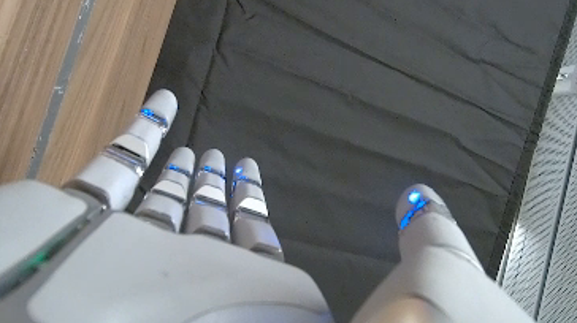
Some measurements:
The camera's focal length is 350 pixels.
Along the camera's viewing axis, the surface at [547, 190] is 157.5 centimeters out.
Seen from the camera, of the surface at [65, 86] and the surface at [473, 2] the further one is the surface at [473, 2].
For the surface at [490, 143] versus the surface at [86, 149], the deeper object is the surface at [490, 143].
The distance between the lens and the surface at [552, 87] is 86.9 centimeters.
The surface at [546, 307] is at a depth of 145.1 centimeters.
